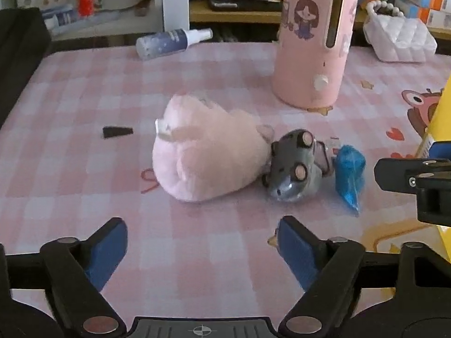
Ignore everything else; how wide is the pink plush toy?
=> approximately 9.4 cm
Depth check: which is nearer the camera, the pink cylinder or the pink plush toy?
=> the pink plush toy
